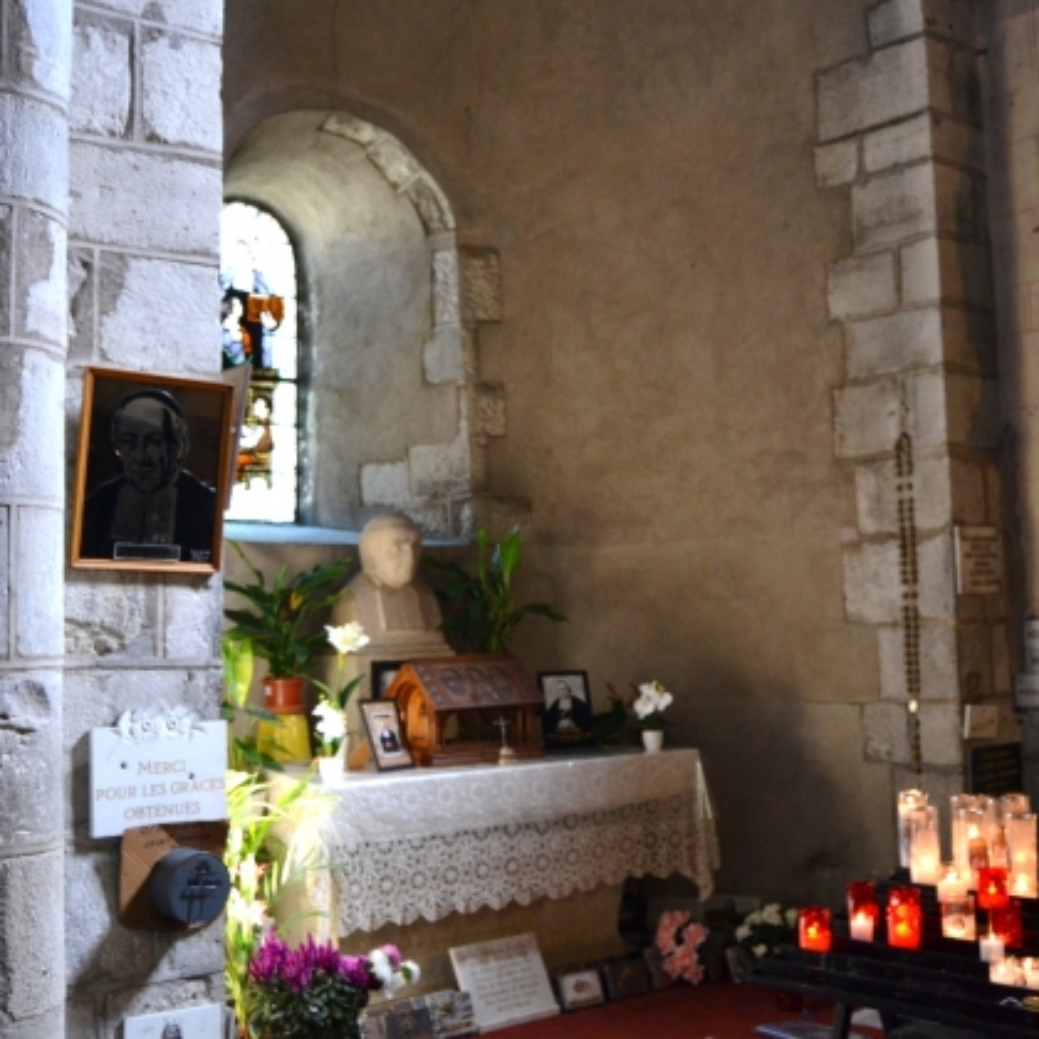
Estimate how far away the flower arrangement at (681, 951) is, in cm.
557.8
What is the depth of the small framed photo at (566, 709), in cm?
570.3
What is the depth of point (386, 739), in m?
5.117
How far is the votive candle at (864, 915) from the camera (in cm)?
366.4
